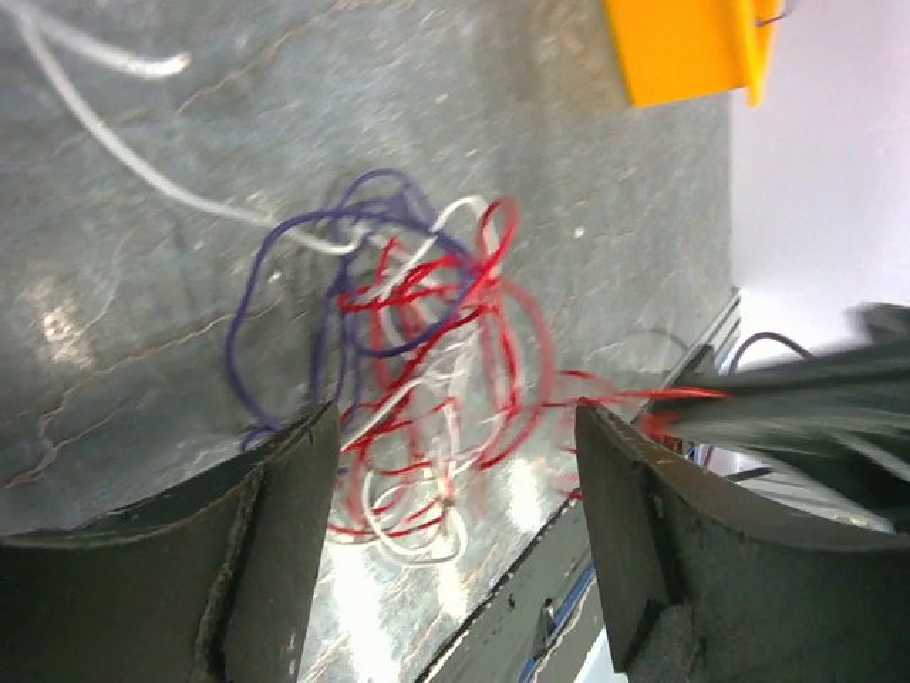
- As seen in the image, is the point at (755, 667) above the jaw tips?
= no
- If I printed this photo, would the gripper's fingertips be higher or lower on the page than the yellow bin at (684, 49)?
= lower
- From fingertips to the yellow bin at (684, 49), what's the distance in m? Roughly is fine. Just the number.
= 0.30
